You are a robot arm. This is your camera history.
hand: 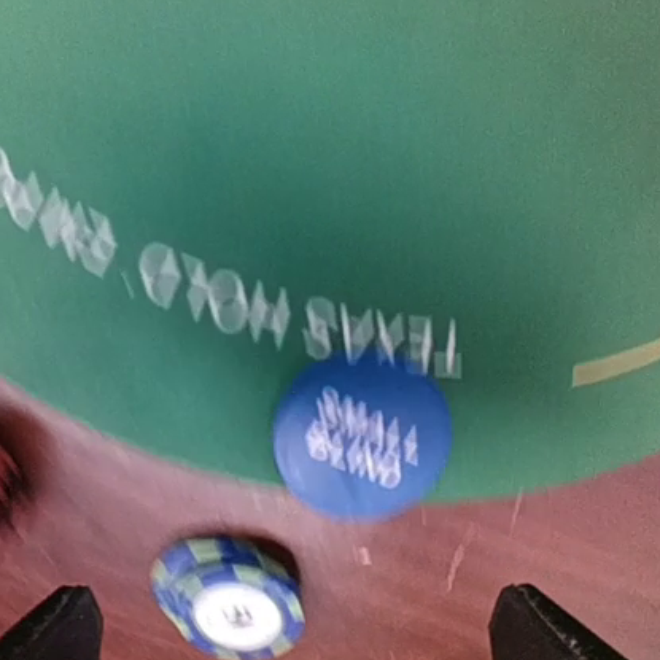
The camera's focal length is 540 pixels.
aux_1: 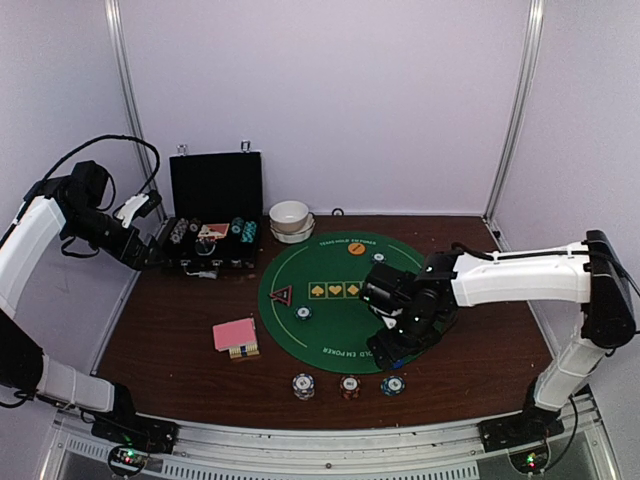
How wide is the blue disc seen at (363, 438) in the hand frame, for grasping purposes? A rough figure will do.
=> 0.05 m
